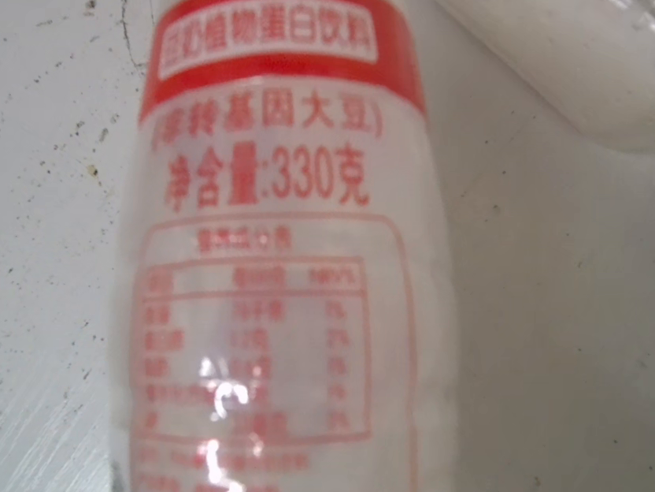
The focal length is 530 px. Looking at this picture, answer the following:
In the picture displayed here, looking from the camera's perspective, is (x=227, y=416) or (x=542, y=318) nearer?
(x=227, y=416)

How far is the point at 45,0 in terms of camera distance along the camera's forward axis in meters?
0.213

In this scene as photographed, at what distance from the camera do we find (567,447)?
0.554ft

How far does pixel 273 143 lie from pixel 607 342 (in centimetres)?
14.9

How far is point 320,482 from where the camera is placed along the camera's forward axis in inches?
2.32

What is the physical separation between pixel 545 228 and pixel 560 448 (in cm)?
6.7

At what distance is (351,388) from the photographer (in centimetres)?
6.2

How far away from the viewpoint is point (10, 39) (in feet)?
0.690

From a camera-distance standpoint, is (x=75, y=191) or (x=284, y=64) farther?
(x=75, y=191)

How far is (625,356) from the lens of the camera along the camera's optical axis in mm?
174

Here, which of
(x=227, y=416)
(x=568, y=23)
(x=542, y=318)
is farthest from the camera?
(x=542, y=318)

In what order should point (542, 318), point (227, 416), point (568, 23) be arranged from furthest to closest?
point (542, 318) → point (568, 23) → point (227, 416)

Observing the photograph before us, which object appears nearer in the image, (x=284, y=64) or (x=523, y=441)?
(x=284, y=64)

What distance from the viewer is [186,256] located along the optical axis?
6.6 centimetres

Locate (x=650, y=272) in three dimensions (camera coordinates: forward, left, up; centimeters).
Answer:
(17.9, -10.3, -0.9)

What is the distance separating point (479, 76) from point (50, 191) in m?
0.160

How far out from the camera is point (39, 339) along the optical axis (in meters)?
0.184

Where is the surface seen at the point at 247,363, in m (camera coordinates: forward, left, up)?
(0.061, 0.010, -0.013)

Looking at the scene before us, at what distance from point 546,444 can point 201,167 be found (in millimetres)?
149

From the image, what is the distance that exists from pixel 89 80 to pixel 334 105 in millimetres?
167

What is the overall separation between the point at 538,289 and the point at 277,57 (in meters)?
0.136

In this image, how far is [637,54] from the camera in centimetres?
14.8

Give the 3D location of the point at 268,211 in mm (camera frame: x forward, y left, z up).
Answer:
(66, 7, 4)
